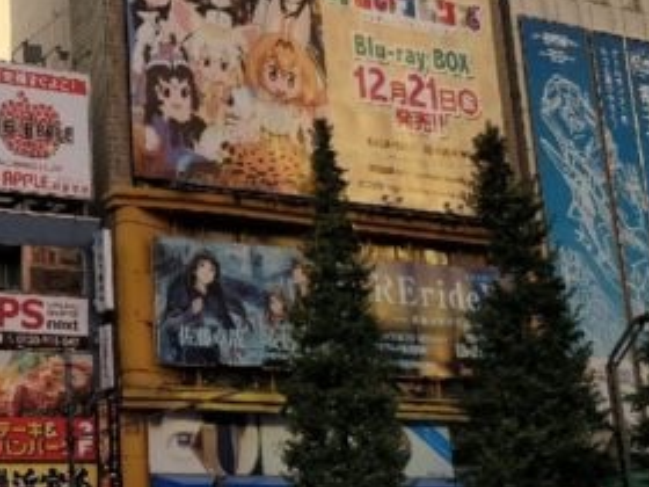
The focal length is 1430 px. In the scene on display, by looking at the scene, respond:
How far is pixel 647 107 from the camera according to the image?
5986cm

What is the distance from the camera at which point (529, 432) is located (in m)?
37.8

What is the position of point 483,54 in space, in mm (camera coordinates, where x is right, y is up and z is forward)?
(5942, 7157, 55085)

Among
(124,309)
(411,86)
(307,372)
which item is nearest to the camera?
(307,372)

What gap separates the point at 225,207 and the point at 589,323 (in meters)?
16.1

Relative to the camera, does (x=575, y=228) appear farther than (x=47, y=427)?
Yes

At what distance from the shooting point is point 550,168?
5597 cm

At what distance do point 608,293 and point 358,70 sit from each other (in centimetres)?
1330

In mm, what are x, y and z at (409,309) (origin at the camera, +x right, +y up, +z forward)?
(2850, -2255, 49996)

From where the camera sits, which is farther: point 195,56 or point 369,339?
point 195,56

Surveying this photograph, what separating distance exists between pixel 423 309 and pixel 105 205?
12.1 m

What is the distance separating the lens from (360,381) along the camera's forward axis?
36.1 meters

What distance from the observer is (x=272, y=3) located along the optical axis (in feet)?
162

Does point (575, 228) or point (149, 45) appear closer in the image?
point (149, 45)

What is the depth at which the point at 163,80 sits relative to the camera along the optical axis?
4640cm

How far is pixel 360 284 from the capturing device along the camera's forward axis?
38.4m

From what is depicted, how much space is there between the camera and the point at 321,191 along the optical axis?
3794 cm

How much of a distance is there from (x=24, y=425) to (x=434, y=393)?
1516 centimetres

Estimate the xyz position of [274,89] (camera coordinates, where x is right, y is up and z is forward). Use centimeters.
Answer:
(-169, 523, 4859)

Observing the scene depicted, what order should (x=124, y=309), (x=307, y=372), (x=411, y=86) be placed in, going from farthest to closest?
(x=411, y=86) → (x=124, y=309) → (x=307, y=372)

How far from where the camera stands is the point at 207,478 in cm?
4331

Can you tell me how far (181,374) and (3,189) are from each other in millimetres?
7958

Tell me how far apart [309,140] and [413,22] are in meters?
7.31
